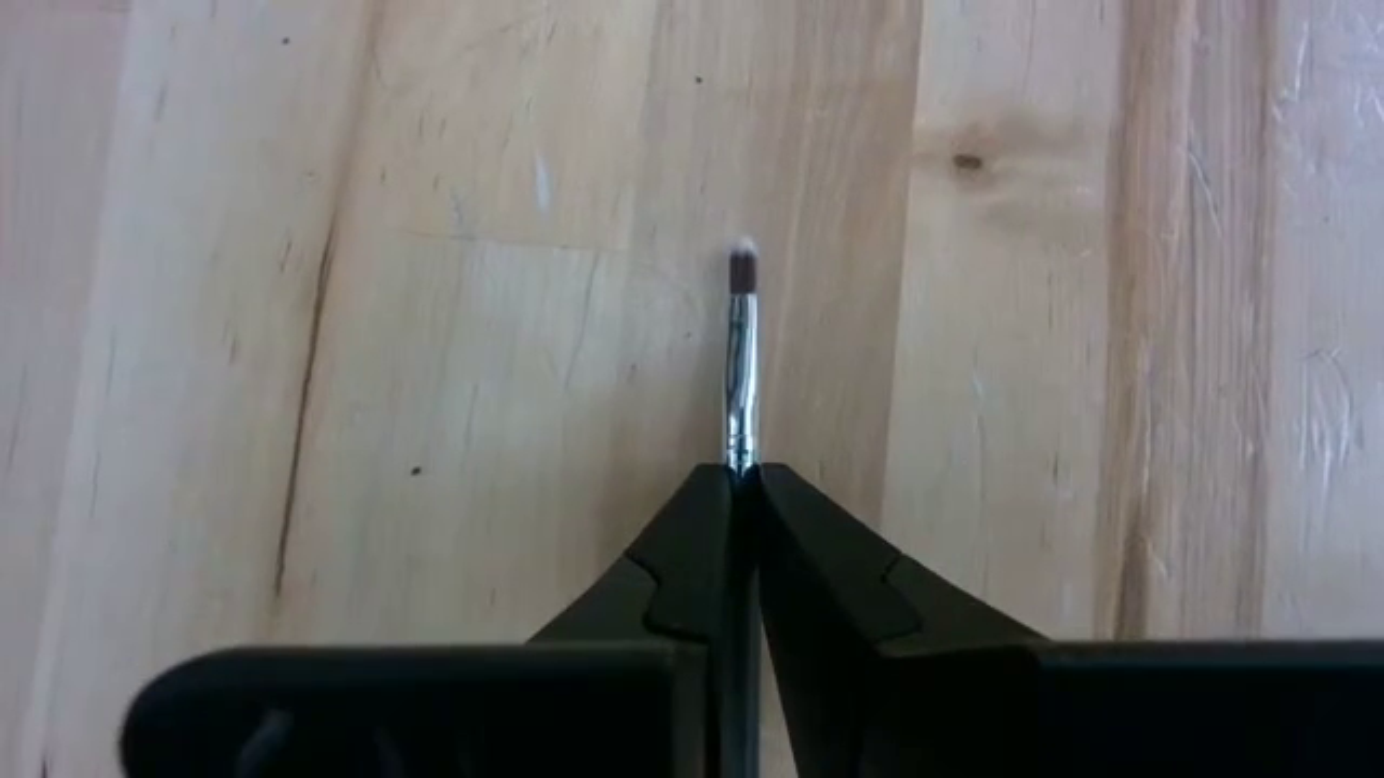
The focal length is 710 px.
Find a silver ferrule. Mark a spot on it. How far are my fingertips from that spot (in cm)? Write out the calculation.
Where the fingertips would meet: pixel (757, 506), depth ≈ 10.9 cm
Silver ferrule: pixel (742, 349), depth ≈ 10.9 cm
Ahead = object depth - fingertip depth = 10.9 - 10.9 = 0.0 cm
Right of the fingertips ≈ -0.2 cm
Down from the fingertips ≈ -2.4 cm
Distance = sqrt(ahead^2 + right^2 + down^2) = sqrt(0.0^2 + (-0.2)^2 + (-2.4)^2) = 2.4 cm
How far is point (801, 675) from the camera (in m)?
0.08
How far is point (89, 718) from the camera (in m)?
0.11
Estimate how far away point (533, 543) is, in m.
0.11
